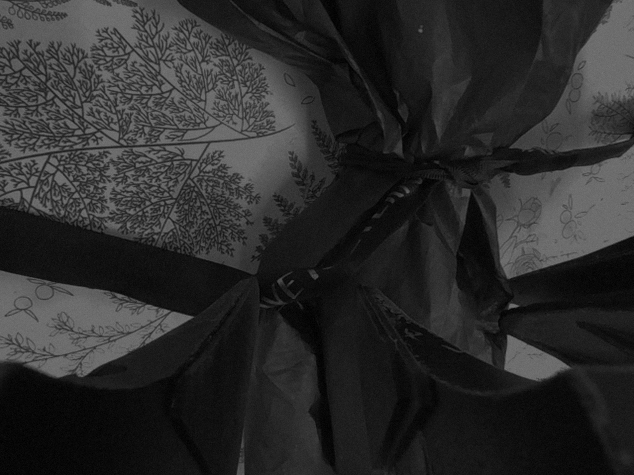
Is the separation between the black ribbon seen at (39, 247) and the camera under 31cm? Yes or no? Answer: yes
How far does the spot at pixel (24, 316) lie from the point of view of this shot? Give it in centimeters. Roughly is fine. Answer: 17cm
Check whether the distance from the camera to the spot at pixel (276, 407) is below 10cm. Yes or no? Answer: no
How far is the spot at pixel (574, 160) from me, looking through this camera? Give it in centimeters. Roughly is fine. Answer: 24cm
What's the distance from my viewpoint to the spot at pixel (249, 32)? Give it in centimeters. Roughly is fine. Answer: 17cm
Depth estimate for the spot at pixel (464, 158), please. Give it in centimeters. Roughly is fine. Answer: 15cm
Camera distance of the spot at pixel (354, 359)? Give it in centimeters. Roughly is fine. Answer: 16cm
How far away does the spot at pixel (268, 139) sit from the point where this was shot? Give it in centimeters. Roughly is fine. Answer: 19cm
